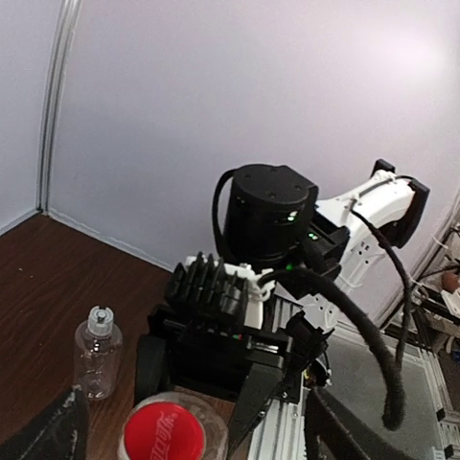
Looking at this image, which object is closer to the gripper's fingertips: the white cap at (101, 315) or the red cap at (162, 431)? The red cap
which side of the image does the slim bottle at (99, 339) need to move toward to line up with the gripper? Right
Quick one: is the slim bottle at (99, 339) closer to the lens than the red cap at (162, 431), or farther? Farther
